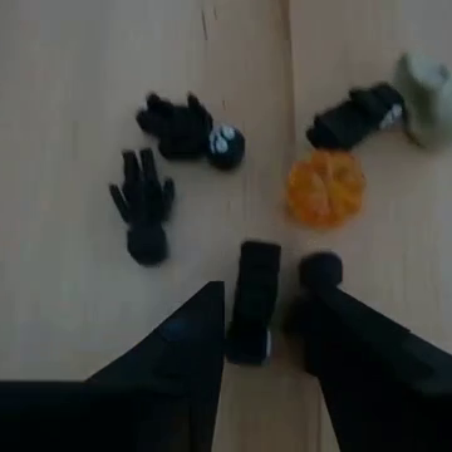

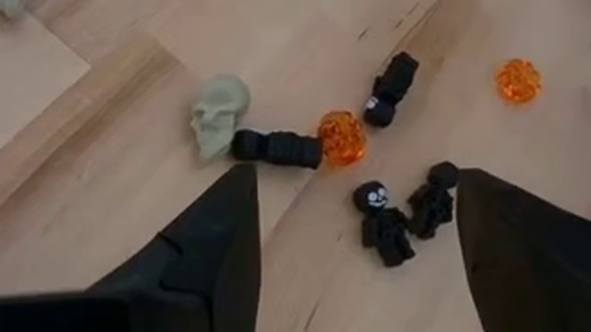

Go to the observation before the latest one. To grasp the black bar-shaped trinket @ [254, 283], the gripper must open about 1.2 centimetres.
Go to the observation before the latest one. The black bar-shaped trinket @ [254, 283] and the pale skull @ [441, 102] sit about 8.0 centimetres from each other.
